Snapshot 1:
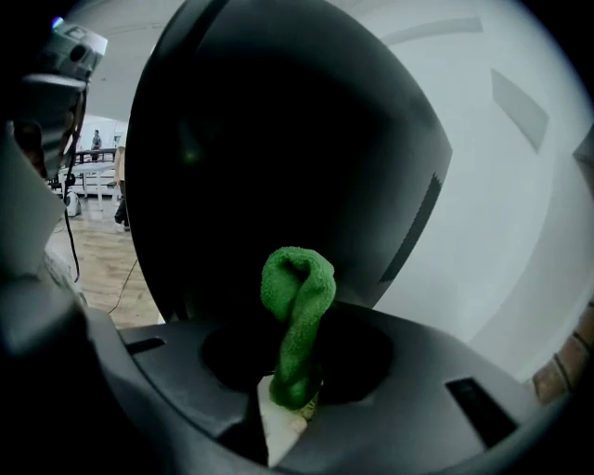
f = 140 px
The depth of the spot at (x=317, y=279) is 7.6 centimeters.
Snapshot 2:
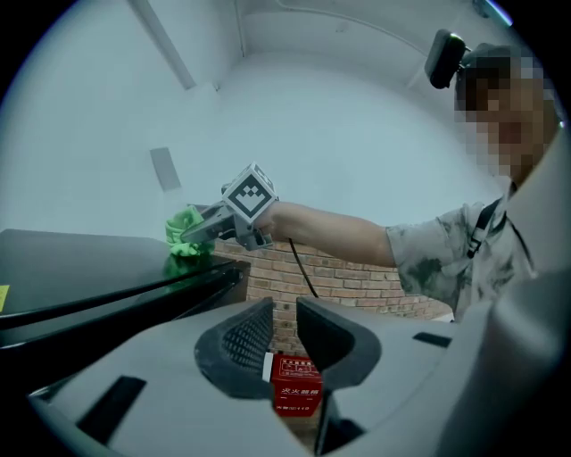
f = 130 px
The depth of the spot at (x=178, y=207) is 61.0 centimeters.
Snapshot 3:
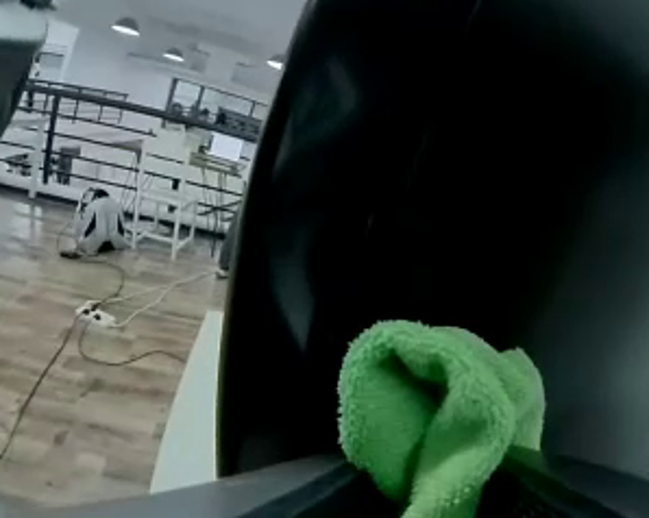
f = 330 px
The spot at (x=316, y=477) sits 7.7 centimeters from the camera.
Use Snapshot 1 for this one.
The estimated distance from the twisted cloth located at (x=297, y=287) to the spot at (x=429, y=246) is 46.1 centimeters.
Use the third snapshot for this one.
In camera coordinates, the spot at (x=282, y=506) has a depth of 6.4 centimeters.
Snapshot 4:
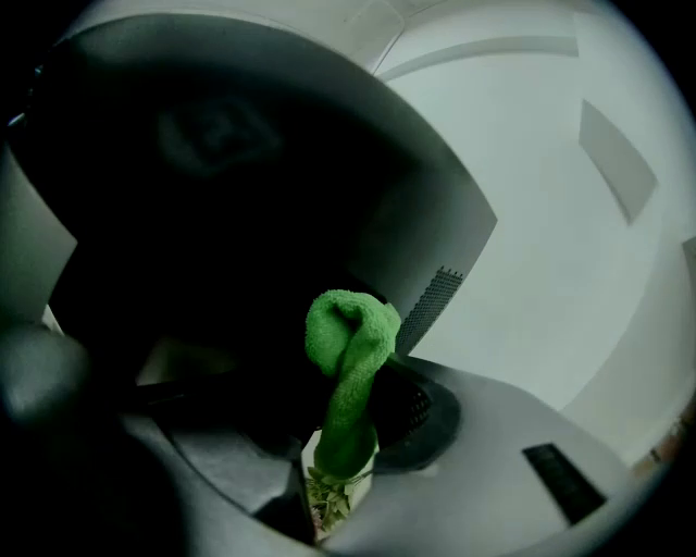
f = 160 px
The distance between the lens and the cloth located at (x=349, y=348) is 8.1 centimeters.
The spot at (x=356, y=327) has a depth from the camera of 9.0 centimeters.
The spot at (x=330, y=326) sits 8.3 centimeters from the camera.
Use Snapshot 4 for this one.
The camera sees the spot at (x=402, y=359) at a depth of 7.6 centimeters.
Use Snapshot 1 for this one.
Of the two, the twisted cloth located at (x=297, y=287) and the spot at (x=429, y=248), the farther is the spot at (x=429, y=248).
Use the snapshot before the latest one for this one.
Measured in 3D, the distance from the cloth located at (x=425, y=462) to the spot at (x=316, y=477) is 3.0 centimeters.
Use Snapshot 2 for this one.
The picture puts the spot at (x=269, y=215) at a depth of 25.1 centimeters.
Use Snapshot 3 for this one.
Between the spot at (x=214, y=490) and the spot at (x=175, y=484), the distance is 36.5 centimeters.
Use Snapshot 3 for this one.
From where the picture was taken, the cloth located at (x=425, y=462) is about 7.8 centimeters away.
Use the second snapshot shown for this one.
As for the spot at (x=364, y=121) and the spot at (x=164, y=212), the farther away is the spot at (x=364, y=121).
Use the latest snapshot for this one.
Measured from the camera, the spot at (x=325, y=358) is 8.0 centimeters away.
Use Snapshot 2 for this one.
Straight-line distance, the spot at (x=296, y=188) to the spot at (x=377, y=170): 50.0 centimeters.
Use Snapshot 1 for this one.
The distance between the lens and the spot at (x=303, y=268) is 8.7 centimeters.
